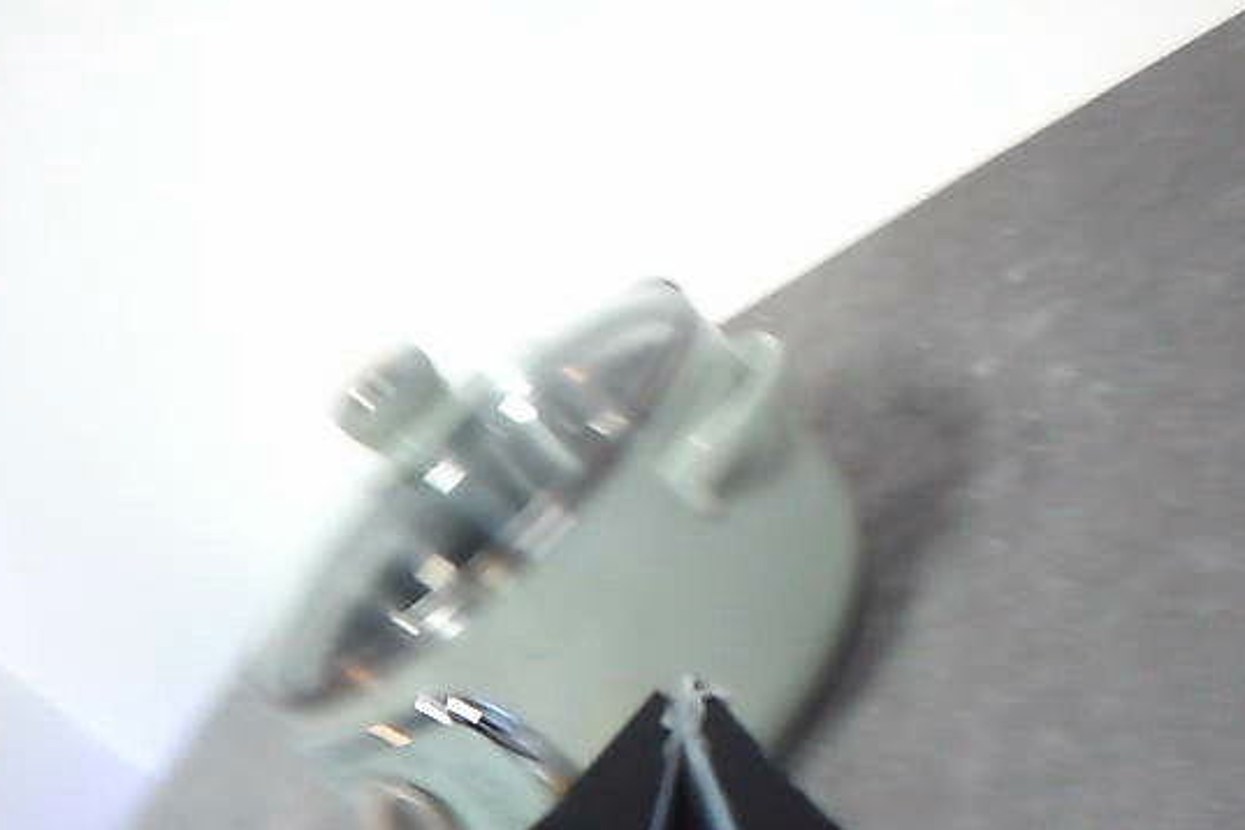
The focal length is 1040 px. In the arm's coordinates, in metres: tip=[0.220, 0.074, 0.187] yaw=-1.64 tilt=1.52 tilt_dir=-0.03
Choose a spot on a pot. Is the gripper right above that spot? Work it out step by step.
Pot: at (631, 587)
Spot straight below the gripper: below the image
Offset right in the image ≈ -0.071 m
Offset up in the image ≈ 0.211 m
Image right, in the arm's axes = (cos(yaw), sin(yaw)) = (cos(-1.64), sin(-1.64)) = (-0.069, -0.998)
Image up, in the arm's axes = (-sin(yaw), cos(yaw)) = (0.998, -0.069)
Move = offset right · image right + offset up · image up = -0.071 · (-0.069, -0.998) + 0.211 · (0.998, -0.069) = (0.215, 0.056) m
New position = tip + move = (0.220, 0.074) + (0.215, 0.056) = (0.435, 0.130) m
Distance to move = √(0.215² + 0.056²) = 0.222 m
Lined up (within 0.02 m)? 0.222 ≥ 0.02, so no
